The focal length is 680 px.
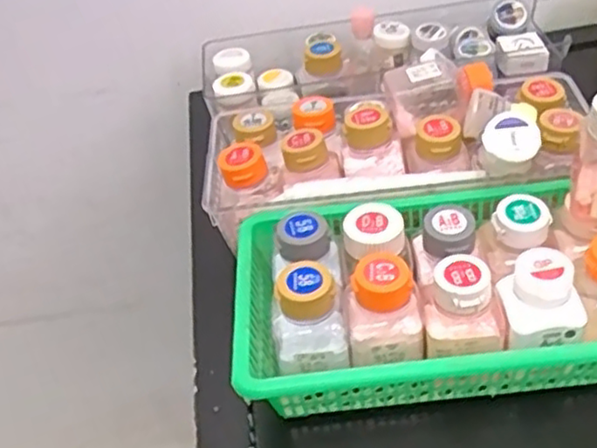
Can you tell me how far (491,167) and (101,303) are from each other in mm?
612

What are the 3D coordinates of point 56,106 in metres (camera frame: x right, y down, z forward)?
(-0.236, -0.114, 0.672)

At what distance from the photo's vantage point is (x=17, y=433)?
1011 mm

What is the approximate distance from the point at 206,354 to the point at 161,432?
0.78 metres

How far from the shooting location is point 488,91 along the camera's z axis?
1.472ft

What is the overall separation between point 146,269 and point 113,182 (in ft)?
0.47

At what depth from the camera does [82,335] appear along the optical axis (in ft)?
3.04

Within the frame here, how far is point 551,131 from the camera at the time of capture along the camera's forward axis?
0.43 m

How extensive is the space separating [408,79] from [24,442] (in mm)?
849

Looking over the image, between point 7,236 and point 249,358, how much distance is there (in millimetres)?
554

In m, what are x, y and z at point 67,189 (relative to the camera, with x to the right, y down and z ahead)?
(-0.253, -0.038, 0.759)

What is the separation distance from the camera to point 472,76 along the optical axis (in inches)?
18.33

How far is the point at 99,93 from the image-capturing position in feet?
2.23

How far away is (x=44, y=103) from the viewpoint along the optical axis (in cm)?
67.1

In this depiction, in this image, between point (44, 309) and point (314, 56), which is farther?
point (44, 309)

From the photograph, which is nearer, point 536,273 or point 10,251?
point 536,273

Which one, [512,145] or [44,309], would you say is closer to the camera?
[512,145]

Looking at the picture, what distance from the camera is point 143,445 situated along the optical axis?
1149 millimetres

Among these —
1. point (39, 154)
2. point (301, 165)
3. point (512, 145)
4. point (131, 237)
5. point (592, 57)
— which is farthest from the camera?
point (131, 237)

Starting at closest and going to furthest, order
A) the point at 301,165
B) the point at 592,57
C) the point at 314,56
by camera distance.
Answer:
the point at 301,165 → the point at 314,56 → the point at 592,57

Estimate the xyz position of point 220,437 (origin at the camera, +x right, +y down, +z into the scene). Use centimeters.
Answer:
(-4.3, 11.7, 37.9)

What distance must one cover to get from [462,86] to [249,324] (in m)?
0.23

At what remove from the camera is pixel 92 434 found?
1055 mm
